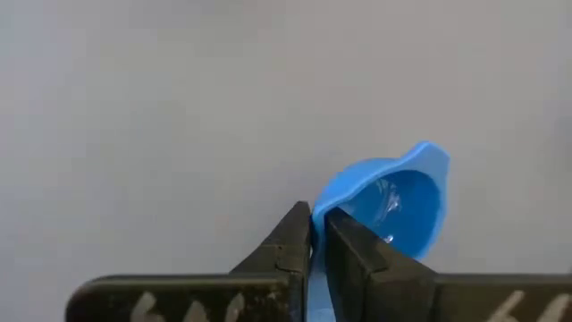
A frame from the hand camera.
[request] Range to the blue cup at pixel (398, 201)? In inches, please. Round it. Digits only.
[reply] 5
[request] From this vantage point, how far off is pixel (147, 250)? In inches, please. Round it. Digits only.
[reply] 6
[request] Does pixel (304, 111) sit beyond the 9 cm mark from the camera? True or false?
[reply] True.
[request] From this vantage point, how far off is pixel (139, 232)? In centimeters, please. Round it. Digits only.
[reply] 14
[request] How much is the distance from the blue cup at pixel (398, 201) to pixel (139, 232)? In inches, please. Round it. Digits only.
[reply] 5
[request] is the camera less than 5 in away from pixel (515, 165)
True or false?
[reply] False.
